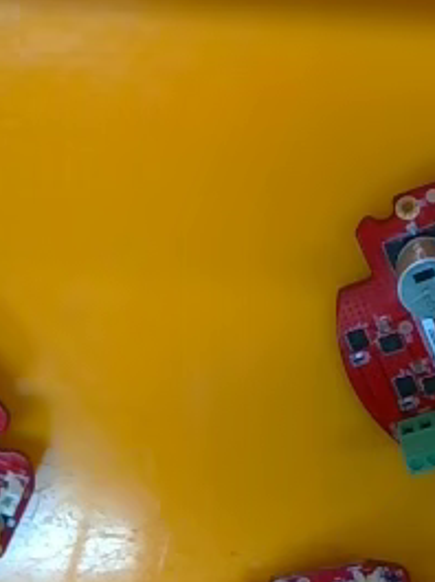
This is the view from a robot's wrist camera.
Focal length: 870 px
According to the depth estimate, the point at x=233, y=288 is 0.23 m from the camera.
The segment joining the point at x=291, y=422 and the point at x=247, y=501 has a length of 0.03 m.
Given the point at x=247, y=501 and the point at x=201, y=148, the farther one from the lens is the point at x=247, y=501.
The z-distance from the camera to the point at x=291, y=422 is 0.25 m.
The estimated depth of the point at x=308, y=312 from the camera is 0.23 m.
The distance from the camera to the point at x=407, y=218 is 0.22 m.
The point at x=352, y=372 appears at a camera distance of 0.24 m.
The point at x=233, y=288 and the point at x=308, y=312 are 0.02 m apart.
